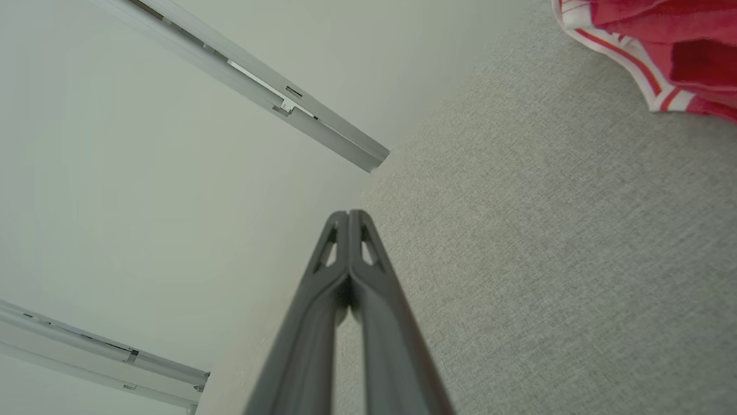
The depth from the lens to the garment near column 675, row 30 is 0.145 m.
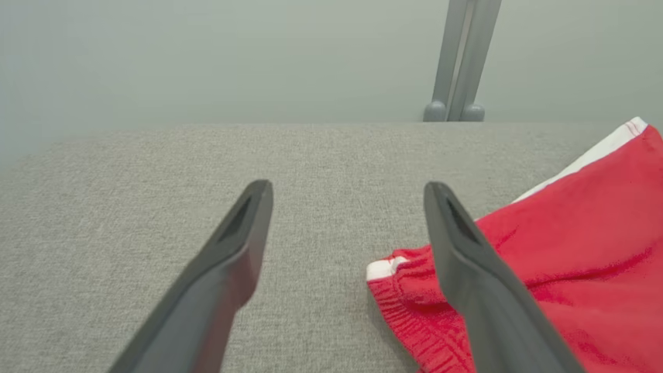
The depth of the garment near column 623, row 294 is 0.179 m.
